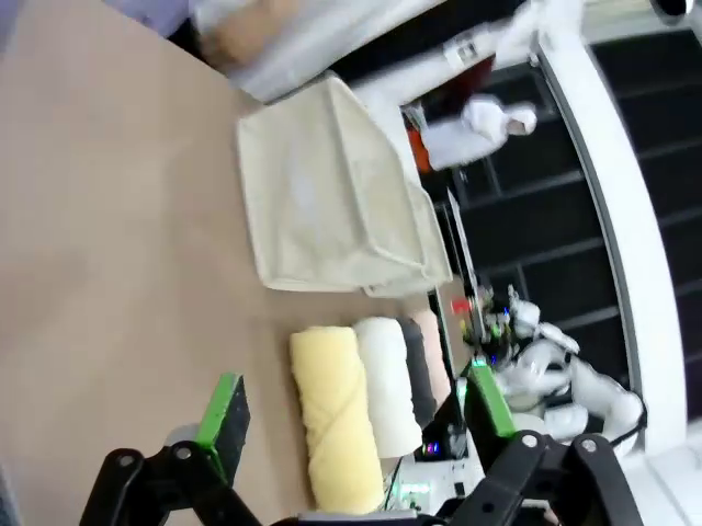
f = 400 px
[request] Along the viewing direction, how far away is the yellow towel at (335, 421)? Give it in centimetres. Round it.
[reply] The camera is 40 centimetres from the yellow towel at (335, 421).
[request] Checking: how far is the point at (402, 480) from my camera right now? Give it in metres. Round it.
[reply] Its depth is about 0.99 metres.
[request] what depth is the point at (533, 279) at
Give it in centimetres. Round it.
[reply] 381 centimetres.
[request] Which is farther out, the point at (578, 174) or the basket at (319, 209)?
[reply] It's the point at (578, 174).
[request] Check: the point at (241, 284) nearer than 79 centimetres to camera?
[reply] yes
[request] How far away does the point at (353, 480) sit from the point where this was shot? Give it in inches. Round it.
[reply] Maybe 15 inches.
